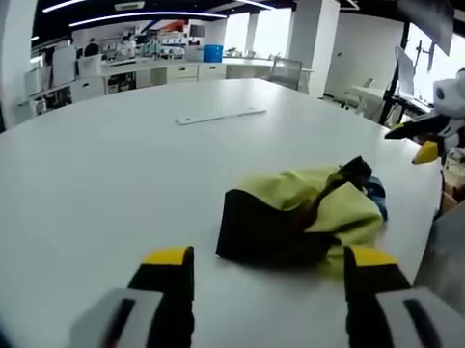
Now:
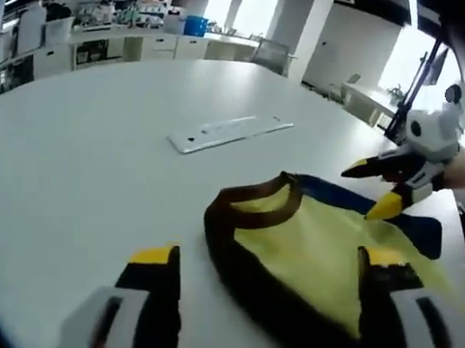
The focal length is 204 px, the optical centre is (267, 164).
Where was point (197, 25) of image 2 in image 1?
[214, 52]
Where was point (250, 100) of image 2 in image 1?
[238, 100]
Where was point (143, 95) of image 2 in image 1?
[164, 103]
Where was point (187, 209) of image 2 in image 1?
[178, 142]
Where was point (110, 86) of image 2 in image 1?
[143, 99]
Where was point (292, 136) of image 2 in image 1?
[261, 116]
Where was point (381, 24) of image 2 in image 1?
[390, 25]
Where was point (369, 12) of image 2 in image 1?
[375, 15]
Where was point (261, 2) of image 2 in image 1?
[276, 22]
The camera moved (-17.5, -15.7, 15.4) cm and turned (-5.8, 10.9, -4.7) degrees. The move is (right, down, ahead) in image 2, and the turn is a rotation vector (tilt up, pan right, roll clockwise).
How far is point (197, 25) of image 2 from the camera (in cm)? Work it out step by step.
In image 1: (214, 52)
Lens distortion: too large to triangulate
Depth by eye: about 191.4 cm
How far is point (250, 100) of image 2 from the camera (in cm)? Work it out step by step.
In image 1: (238, 100)
Lens distortion: small
Without the rotation = (238, 100) rotated by (5.8, -10.9, 4.7) degrees = (202, 69)
Shift in x = 202 - 250 = -48 px
Pixels from centre = 202 - 267 = -65 px
Depth = (focal length * move right - pixels from centre * move ahead) / shift = (204 * (-17.5) - (-65) * 15.4) / (-48) = (-3570 - (-1001)) / (-48) = -2569 / (-48) = 53.5 cm
